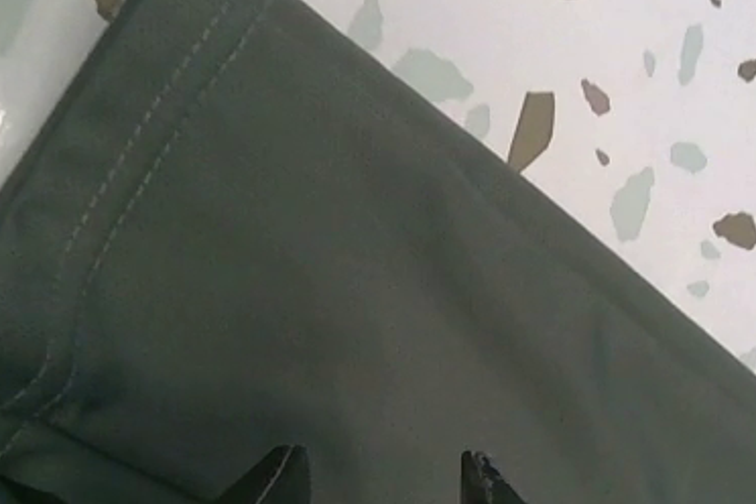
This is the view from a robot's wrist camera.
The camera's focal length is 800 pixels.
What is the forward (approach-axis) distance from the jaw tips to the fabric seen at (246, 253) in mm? 48
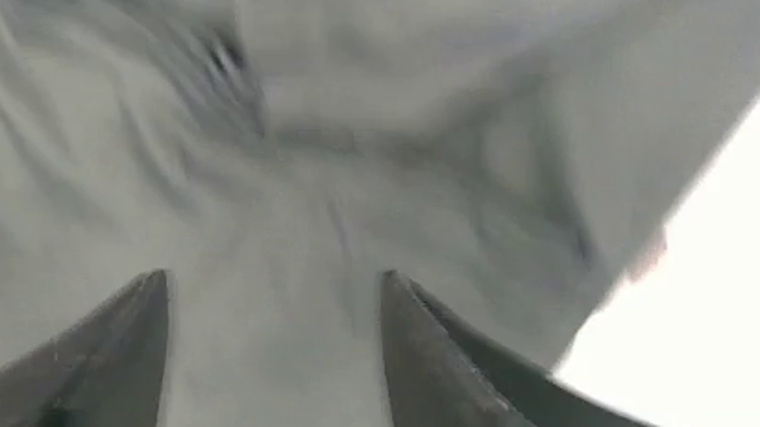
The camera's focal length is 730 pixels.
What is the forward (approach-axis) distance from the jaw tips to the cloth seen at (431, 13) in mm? 109
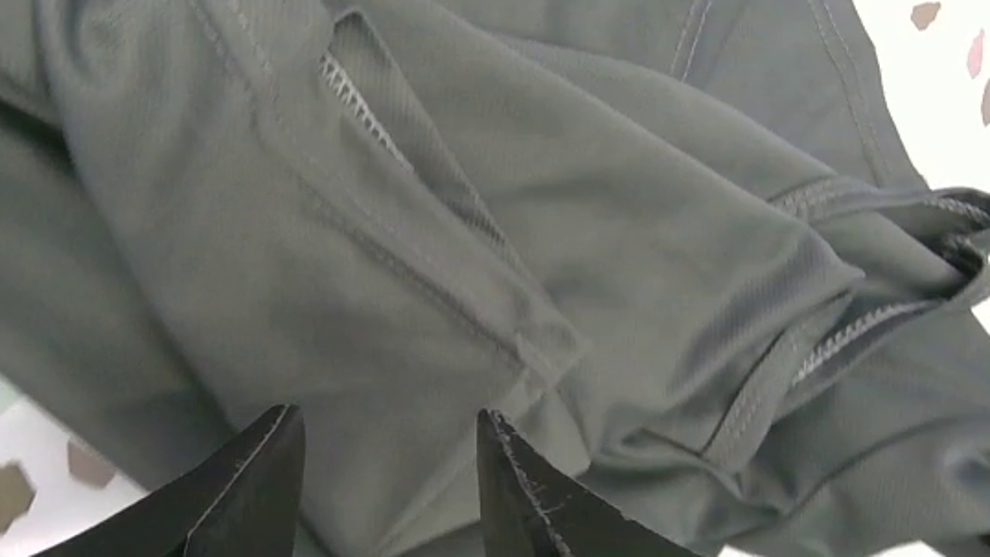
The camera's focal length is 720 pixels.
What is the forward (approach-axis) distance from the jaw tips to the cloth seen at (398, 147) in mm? 67
